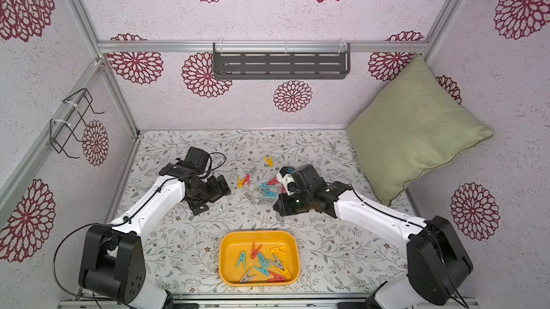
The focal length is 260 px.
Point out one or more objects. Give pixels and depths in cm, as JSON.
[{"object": "red clothespin back", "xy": [256, 250], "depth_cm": 87.3}, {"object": "teal clothespin", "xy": [242, 257], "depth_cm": 85.3}, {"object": "grey clothespin in tray", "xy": [244, 278], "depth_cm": 81.5}, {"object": "red clothespin near tray", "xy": [276, 278], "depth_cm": 81.8}, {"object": "grey clothespin pile", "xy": [253, 198], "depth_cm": 100.2}, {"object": "yellow plastic storage tray", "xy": [247, 258], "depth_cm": 86.5}]
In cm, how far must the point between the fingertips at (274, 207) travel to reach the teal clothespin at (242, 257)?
19.3
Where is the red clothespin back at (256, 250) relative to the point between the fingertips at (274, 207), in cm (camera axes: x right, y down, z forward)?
-6.0, 14.5, 0.6
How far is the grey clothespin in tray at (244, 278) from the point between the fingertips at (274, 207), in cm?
23.9
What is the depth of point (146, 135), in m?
1.235
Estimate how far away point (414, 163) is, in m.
0.871
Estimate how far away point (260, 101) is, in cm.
117.4
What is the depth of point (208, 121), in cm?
124.6
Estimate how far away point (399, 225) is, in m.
0.490
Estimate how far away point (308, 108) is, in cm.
120.8
